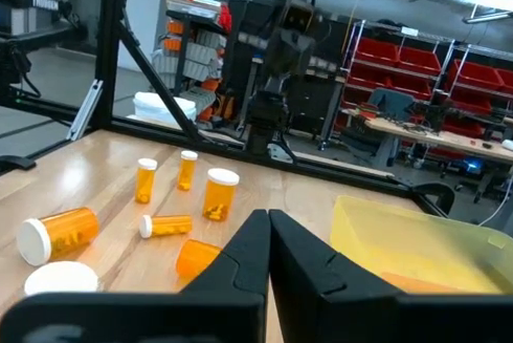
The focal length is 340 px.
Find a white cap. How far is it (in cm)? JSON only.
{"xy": [65, 276], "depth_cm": 23.1}
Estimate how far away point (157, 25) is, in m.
4.86
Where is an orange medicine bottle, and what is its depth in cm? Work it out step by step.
Location: (146, 163)
Opposite edges: (144, 203), (148, 158)
Span in the image = √((148 - 144)² + (203 - 158)²) = 45 px
True span ≈ 6.6 cm
Depth = focal length · true span / span in the image = 340 · 6.6 / 45 = 49.9 cm
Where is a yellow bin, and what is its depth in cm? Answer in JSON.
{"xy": [435, 255], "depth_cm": 50.0}
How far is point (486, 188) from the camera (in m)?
4.05
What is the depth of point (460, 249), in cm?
49.6
